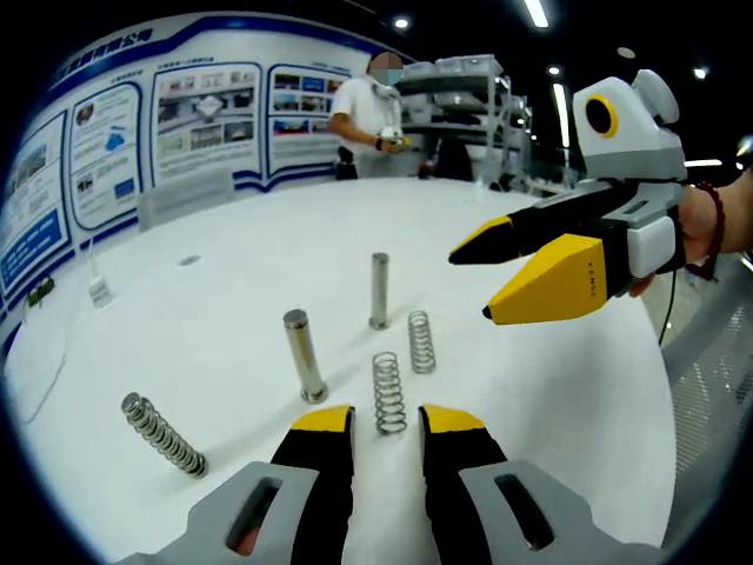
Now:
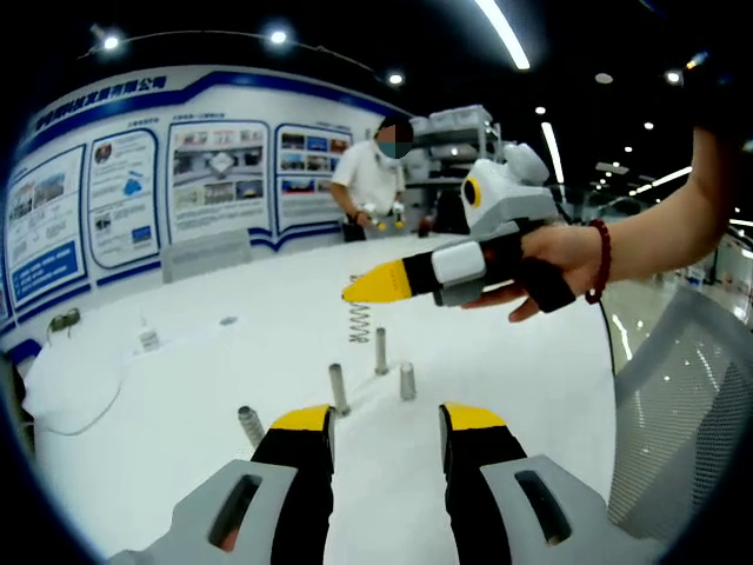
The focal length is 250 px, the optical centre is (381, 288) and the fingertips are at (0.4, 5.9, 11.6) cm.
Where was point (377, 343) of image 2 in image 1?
[374, 279]
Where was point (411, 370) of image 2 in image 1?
[424, 322]
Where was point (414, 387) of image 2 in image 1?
[431, 351]
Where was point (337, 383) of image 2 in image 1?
[302, 341]
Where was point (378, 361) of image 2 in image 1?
[374, 309]
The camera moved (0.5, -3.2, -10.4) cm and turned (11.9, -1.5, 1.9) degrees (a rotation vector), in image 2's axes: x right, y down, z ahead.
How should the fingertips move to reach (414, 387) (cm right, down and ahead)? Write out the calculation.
In image 1: (431, 351)
Lens distortion: small
With the camera's turn undone = (431, 351) rotated by (-11.9, 1.5, -1.9) degrees = (445, 409)
Shift in x = 445 - 414 = 31 px
Pixels from centre = 445 - 381 = 64 px
Depth = (focal length * move right - pixels from centre * move ahead) / shift = (250 * 0.5 - 64 * (-10.4)) / 31 = (125 - (-665.6)) / 31 = 790.6 / 31 = 25.5 cm
Right of the camera: about 3.5 cm
Down from the camera: about 10.8 cm
Offset = (right, down, depth) - fingertips = (3.5, 10.8, 25.5) - (0.4, 5.9, 11.6) = (3.1, 4.9, 13.9) cm
Between the fingers? no
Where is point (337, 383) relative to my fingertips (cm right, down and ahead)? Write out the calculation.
In image 1: (302, 341)
Lens distortion: small
With the camera's turn undone = (302, 341) rotated by (-11.9, 1.5, -1.9) degrees = (307, 401)
Shift in x = 307 - 337 = -30 px
Pixels from centre = 307 - 381 = -74 px
Depth = (focal length * move right - pixels from centre * move ahead) / shift = (250 * 0.5 - (-74) * (-10.4)) / (-30) = (125 - 769.6) / (-30) = -644.6 / (-30) = 21.5 cm
Right of the camera: about -4.1 cm
Down from the camera: about 8.7 cm
Offset = (right, down, depth) - fingertips = (-4.1, 8.7, 21.5) - (0.4, 5.9, 11.6) = (-4.5, 2.8, 9.9) cm
Between the fingers? no
